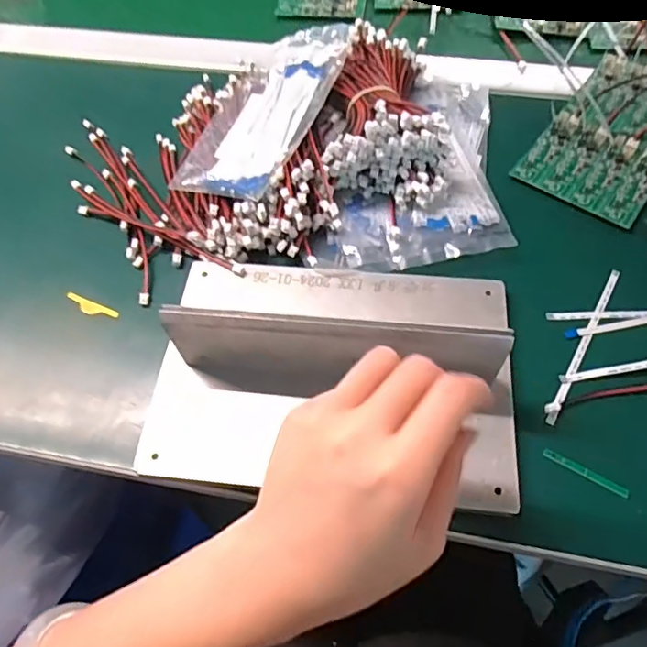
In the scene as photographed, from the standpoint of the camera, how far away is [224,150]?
0.377 m

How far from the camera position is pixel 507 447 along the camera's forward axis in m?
0.283

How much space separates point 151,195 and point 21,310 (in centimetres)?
11.9

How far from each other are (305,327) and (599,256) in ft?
0.701

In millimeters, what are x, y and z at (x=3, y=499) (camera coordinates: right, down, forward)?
(-261, 144, 432)

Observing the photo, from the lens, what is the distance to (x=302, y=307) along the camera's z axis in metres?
0.332

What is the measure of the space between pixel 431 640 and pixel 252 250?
28.9cm

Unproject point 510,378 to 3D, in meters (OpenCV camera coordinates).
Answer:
(0.106, 0.031, 0.301)

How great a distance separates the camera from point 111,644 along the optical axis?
209 millimetres

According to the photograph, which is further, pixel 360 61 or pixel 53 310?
pixel 360 61

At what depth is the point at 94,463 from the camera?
0.297m

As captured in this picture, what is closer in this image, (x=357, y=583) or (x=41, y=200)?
(x=357, y=583)

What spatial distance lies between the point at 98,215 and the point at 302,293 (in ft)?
0.547

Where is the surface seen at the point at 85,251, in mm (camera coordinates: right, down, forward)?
(-165, -50, 369)

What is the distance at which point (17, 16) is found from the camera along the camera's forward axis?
52.9 cm

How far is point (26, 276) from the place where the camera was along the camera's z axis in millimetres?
364

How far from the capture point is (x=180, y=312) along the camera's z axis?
0.273m

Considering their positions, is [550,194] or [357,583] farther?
[550,194]

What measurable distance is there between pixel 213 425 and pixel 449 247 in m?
0.185

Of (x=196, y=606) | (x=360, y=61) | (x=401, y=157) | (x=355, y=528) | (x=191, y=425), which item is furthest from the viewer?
(x=360, y=61)

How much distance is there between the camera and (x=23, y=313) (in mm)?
353

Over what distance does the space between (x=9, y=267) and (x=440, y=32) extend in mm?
412

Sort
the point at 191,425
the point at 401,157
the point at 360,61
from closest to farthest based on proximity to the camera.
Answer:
the point at 191,425
the point at 401,157
the point at 360,61
